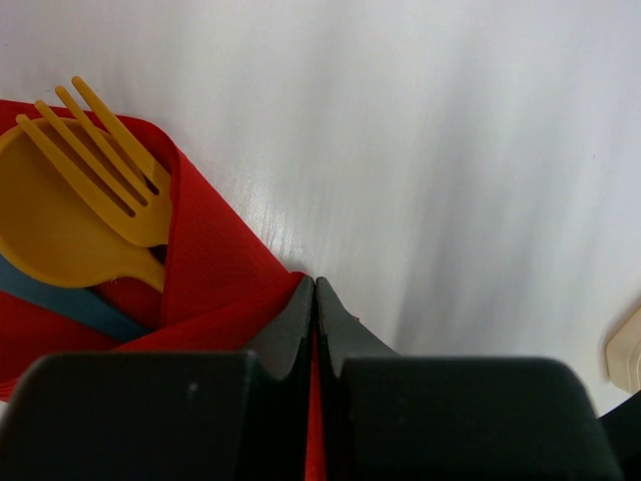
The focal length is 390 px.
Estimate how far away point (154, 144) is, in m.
0.116
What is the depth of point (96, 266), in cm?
10.6
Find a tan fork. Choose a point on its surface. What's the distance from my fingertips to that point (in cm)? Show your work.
Where the fingertips would meet: pixel (312, 290), depth ≈ 14.9 cm
Tan fork: pixel (134, 205), depth ≈ 10.9 cm
Forward = object depth − fingertip depth = 10.9 − 14.9 = -4.0 cm
Right of the fingertips ≈ -4.9 cm
Down from the fingertips ≈ -2.8 cm
Distance = √(forward² + right² + down²) = √((-4.0)² + (-4.9)² + (-2.8)²) = 6.9 cm
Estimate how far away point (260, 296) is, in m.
0.137
